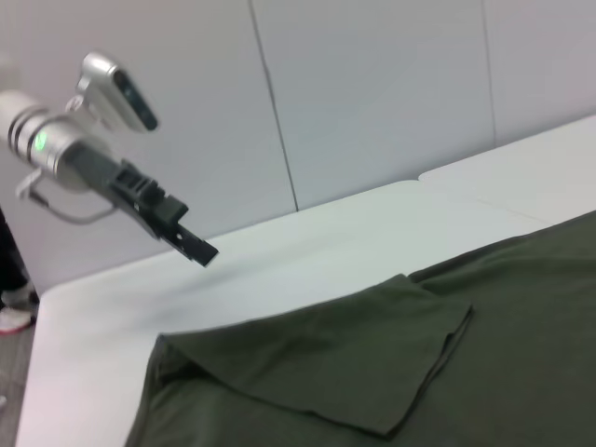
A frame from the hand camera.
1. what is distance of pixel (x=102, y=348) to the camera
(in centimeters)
63.0 centimeters
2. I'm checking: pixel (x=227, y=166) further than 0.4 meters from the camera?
Yes
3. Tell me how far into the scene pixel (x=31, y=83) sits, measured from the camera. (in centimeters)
77.5 centimeters
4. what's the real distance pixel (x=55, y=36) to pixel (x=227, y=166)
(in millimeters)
299 millimeters
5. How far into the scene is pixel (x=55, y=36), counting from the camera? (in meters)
0.768 meters
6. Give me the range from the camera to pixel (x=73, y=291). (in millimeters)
813 millimeters
